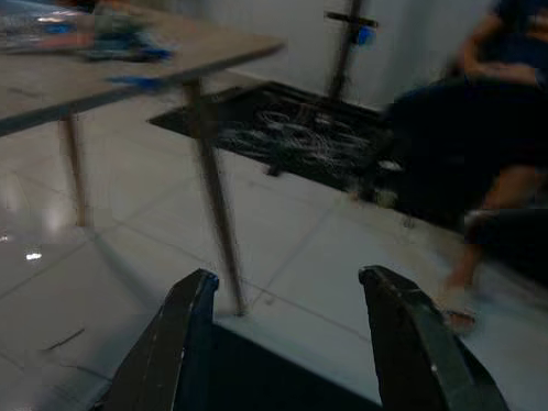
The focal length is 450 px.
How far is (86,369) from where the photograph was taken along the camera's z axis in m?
0.970

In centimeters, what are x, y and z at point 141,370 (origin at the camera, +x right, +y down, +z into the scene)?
(-2.2, 2.8, 7.2)

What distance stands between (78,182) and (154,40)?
64.0 centimetres

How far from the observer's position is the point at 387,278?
99 millimetres

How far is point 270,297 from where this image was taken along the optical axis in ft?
4.005

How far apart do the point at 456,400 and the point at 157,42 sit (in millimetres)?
812

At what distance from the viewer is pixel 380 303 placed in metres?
0.097

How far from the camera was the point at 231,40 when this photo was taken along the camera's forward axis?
869mm

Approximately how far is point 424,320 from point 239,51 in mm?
799

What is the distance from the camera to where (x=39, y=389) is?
91.8cm

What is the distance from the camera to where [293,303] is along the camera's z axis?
1.210 m

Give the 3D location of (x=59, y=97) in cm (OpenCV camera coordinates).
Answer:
(-24.8, -12.6, 51.0)

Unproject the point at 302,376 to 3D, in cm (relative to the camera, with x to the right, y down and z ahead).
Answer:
(6.5, 39.4, 100.9)

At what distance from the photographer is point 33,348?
3.269ft

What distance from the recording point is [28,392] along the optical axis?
909 mm

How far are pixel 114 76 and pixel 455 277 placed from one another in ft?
3.531

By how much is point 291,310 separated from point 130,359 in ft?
3.737
